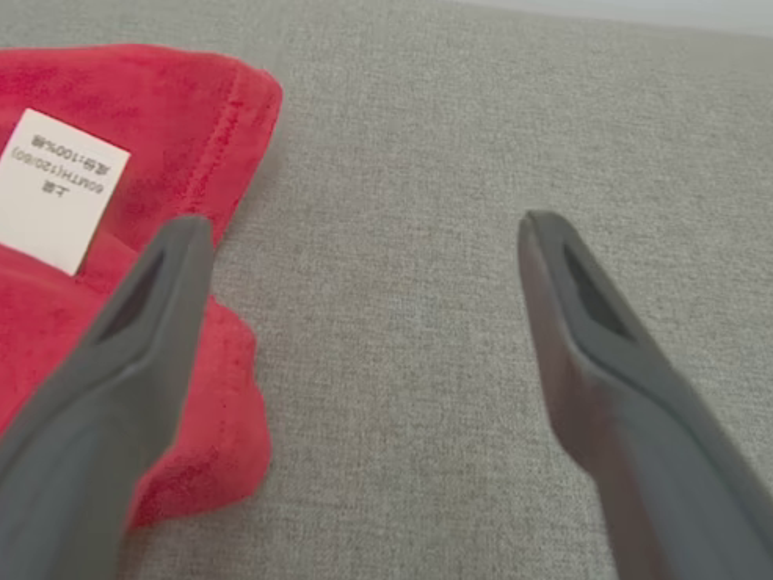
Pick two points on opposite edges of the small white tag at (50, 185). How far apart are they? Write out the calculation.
True size ≈ 3.2 cm
Edge pixels: (21, 251), (76, 128)
Apparent size = sqrt((76 - 21)^2 + (251 - 128)^2) = 135 px
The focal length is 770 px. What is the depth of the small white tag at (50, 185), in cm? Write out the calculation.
Depth = focal length * true size / apparent size = 770 * 3.2 / 135 = 18.3 cm
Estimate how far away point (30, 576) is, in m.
0.061
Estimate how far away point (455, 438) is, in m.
0.210
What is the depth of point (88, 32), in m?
0.328
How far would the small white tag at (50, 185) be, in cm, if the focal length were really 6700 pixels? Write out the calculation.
Depth = focal length * true size / apparent size = 6700 * 3.2 / 135 = 158.8 cm
